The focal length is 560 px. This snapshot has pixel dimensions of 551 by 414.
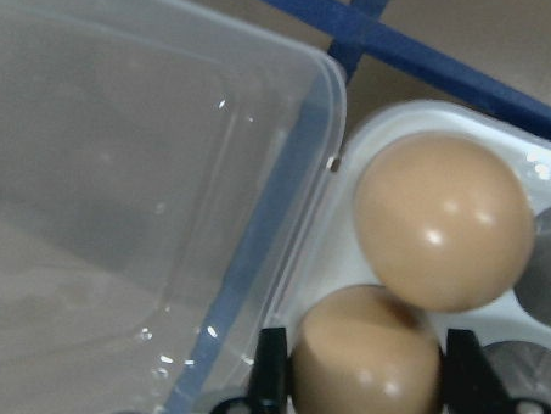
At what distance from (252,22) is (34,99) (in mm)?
70

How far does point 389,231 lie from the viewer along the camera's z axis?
13.1 cm

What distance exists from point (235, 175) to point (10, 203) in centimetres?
7.2

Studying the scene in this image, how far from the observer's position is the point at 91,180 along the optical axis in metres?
0.183

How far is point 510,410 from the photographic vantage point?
10.7cm

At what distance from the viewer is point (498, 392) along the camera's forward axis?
0.116m

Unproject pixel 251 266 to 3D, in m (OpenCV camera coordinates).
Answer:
(-0.008, 0.019, 0.188)

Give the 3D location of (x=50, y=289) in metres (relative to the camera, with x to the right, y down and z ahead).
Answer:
(-0.075, 0.027, 0.194)

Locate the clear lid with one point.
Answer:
(102, 167)

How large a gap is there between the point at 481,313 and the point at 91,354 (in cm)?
13.1

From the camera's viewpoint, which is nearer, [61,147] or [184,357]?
[61,147]

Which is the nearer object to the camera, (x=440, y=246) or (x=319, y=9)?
(x=440, y=246)

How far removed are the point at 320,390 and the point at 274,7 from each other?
0.108m

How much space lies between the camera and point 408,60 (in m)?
0.168

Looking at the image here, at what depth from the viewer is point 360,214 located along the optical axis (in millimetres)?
140

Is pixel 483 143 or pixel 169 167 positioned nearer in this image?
pixel 483 143

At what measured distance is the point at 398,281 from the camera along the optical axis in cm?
13.4

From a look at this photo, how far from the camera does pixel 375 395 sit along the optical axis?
0.133 metres
